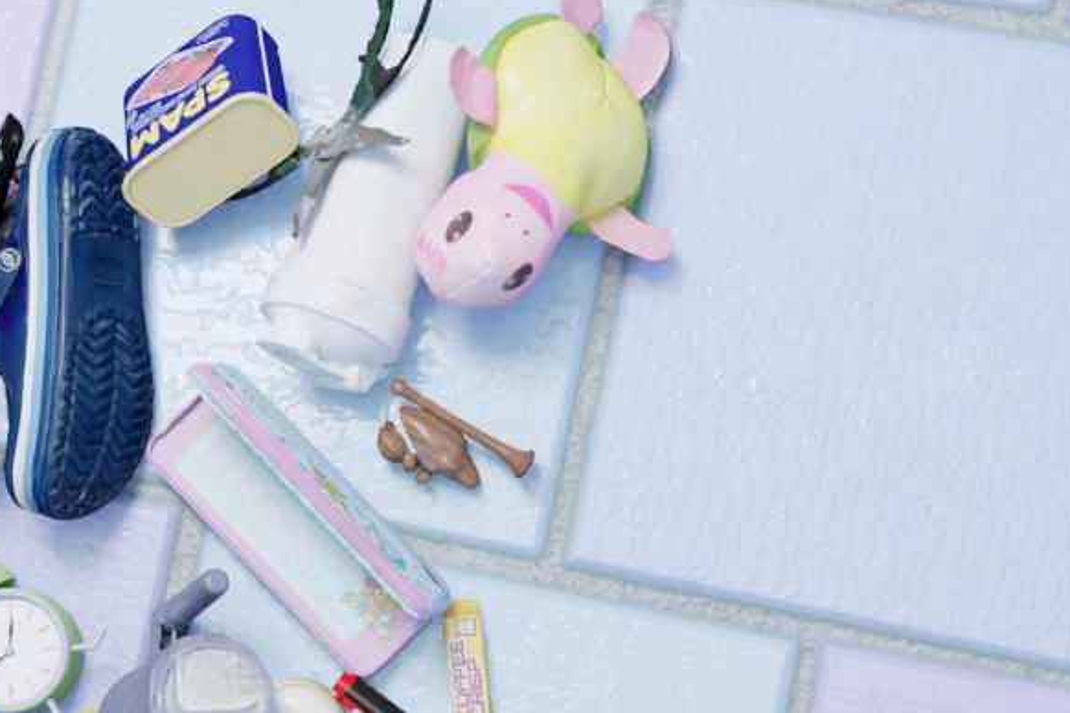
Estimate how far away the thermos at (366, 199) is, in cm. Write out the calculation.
Opposite edges: (456, 48), (278, 359)
Actual span parallel to the image plane ≈ 22.6 cm
Span in the image = √((456 - 278)² + (359 - 48)²) = 358 px
Focal length ≈ 1690 px
Depth = focal length × actual span / span in the image = 1690 × 22.6 / 358 = 106.7 cm
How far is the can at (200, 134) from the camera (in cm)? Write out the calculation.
Opposite edges: (122, 190), (284, 81)
Actual span parallel to the image plane ≈ 12.4 cm
Span in the image = √((284 - 122)² + (190 - 81)²) = 195 px
Depth = focal length × actual span / span in the image = 1690 × 12.4 / 195 = 107.5 cm
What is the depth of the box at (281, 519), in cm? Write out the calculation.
Opposite edges: (194, 365), (437, 618)
Actual span parallel to the image plane ≈ 21.7 cm
Span in the image = √((437 - 194)² + (618 - 365)²) = 351 px
Depth = focal length × actual span / span in the image = 1690 × 21.7 / 351 = 104.5 cm
